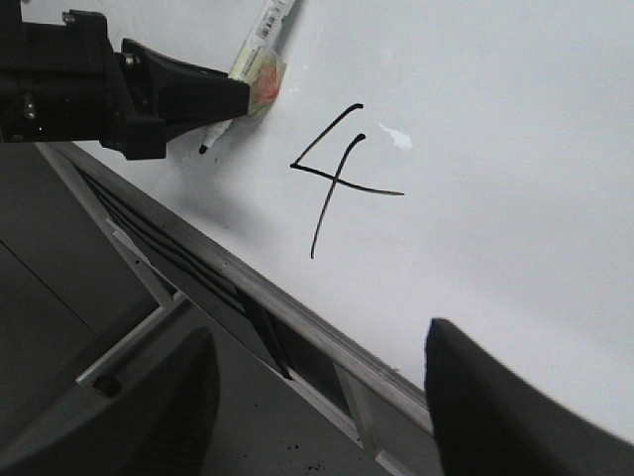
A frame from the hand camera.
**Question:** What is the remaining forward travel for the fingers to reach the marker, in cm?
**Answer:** 26.2

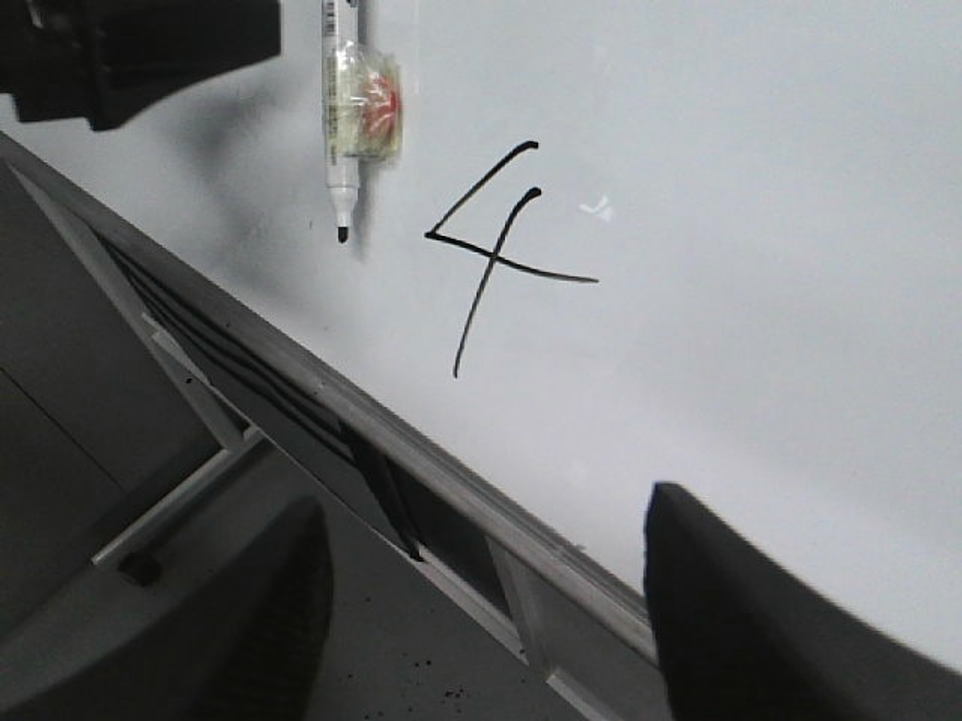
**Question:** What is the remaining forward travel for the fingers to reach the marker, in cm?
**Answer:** 26.6

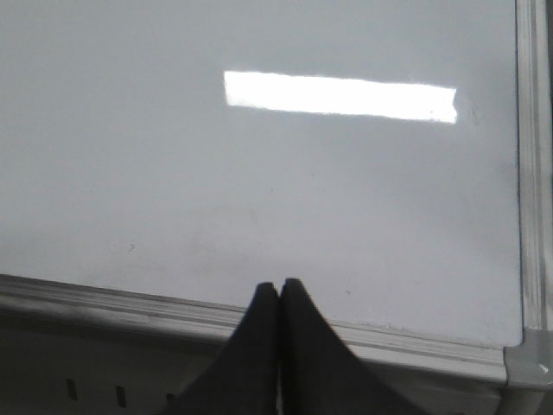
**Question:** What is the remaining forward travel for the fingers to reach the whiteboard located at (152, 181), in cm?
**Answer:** 14.9

